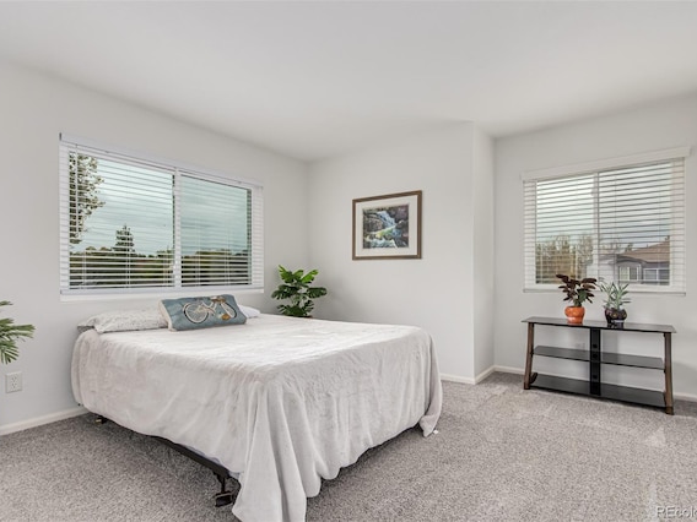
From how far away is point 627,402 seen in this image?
10.2 feet

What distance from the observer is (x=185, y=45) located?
2.42 meters

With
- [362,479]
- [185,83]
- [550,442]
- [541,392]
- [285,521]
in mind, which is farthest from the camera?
[541,392]

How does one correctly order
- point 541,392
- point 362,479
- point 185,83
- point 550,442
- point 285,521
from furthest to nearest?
point 541,392 → point 185,83 → point 550,442 → point 362,479 → point 285,521

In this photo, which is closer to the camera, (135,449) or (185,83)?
(135,449)

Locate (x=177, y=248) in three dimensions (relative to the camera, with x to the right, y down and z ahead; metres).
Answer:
(-1.54, -0.12, 3.58)

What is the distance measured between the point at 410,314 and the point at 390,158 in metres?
1.66

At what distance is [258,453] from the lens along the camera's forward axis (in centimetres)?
149

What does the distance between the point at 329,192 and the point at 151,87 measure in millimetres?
2282

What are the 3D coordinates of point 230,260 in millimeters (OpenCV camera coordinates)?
(-1220, -7, 4098)

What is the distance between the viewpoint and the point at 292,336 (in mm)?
2559

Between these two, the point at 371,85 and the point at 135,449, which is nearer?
the point at 135,449

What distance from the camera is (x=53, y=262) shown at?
2.75 m

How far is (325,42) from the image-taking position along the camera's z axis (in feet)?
7.95

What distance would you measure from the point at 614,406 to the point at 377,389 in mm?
2141

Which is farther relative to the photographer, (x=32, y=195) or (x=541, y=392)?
(x=541, y=392)

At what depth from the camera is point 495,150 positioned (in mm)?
4264

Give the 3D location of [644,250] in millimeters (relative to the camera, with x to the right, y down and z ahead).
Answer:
(2554, -90, 3499)

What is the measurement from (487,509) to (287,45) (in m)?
2.70

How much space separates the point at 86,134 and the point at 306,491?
2894 millimetres

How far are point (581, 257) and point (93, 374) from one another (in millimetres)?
4082

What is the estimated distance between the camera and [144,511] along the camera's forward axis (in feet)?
5.64

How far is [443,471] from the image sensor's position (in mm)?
2096
